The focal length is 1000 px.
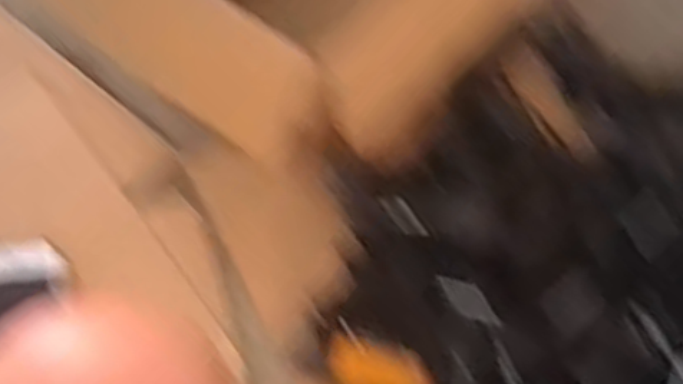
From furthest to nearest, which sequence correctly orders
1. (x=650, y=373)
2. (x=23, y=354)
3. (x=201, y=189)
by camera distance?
(x=201, y=189) > (x=650, y=373) > (x=23, y=354)

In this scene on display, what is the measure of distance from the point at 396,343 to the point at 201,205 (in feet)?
0.612

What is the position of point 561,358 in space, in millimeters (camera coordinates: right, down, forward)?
(149, 115, 711)

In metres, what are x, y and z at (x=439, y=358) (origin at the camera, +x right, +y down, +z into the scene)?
(0.071, 0.123, 0.748)

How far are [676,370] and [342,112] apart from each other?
292 mm

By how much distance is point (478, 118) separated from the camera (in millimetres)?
790

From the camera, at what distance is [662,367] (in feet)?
2.357

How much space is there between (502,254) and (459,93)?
130 millimetres

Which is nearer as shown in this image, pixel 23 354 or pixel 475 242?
pixel 23 354

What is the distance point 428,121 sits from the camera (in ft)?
2.568

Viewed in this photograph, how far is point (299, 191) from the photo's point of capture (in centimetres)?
78.2

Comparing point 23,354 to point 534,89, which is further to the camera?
point 534,89

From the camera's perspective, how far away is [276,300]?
769mm

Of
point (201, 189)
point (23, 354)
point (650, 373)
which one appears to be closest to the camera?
point (23, 354)

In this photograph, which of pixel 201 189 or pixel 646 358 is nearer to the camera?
pixel 646 358

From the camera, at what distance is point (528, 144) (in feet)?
2.580

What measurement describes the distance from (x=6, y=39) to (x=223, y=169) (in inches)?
8.06

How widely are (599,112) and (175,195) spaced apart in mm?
337

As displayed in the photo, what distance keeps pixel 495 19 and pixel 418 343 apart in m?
0.254

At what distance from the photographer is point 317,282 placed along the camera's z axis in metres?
0.770

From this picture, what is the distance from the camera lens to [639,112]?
825mm

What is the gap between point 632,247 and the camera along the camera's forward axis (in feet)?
2.479

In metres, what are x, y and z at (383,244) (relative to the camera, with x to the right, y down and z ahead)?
(0.031, 0.040, 0.774)
